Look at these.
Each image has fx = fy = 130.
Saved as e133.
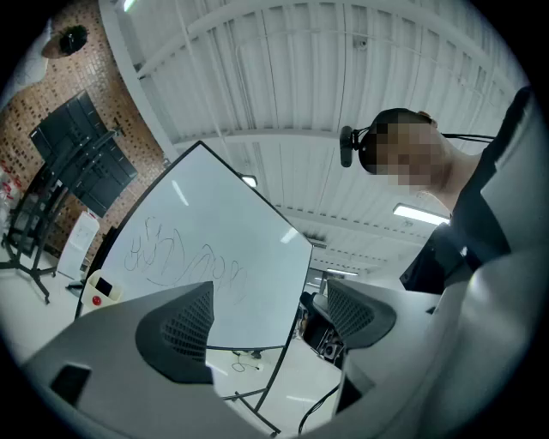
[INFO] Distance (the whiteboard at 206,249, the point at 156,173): 2.42 m
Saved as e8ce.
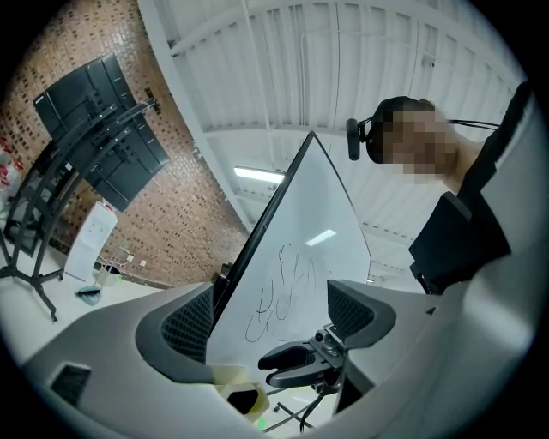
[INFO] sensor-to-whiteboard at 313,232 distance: 0.36 m
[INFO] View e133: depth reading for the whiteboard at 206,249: 0.53 m
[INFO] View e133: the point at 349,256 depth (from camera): 3.88 m
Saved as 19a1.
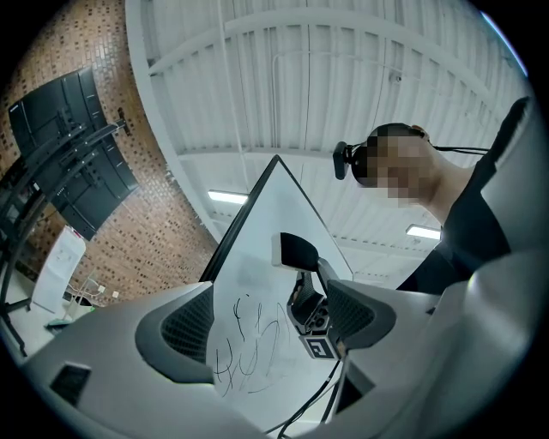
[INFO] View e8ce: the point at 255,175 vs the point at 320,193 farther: the point at 255,175
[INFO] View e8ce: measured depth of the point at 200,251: 2.61 m
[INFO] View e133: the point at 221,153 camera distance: 1.92 m
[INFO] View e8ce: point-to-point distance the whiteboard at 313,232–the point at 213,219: 2.82 m
